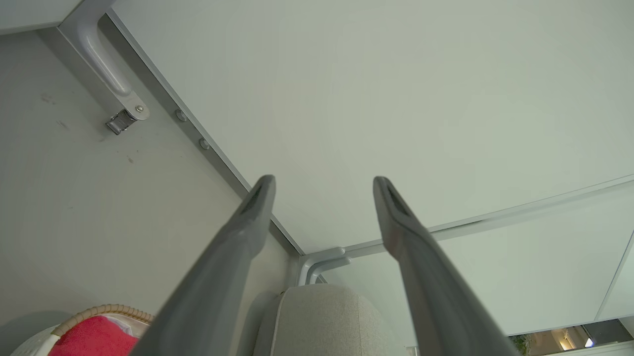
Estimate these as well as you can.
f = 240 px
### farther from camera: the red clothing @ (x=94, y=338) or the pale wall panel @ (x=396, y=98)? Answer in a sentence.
Given the red clothing @ (x=94, y=338) and the pale wall panel @ (x=396, y=98), the farther one from the lens is the pale wall panel.

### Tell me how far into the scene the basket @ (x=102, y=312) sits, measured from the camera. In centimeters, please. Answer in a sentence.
In camera coordinates, the basket @ (x=102, y=312) has a depth of 27.9 cm.

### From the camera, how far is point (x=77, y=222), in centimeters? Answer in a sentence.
The estimated depth of point (x=77, y=222) from the camera is 40.0 cm.

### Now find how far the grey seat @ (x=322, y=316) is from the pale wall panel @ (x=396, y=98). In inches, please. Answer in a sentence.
Between the pale wall panel @ (x=396, y=98) and the grey seat @ (x=322, y=316), the distance is 22.0 in.

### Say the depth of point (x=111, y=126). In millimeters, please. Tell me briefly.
The z-distance from the camera to point (x=111, y=126) is 461 mm.

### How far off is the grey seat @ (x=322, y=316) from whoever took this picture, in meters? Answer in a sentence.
In camera coordinates, the grey seat @ (x=322, y=316) has a depth of 0.588 m.

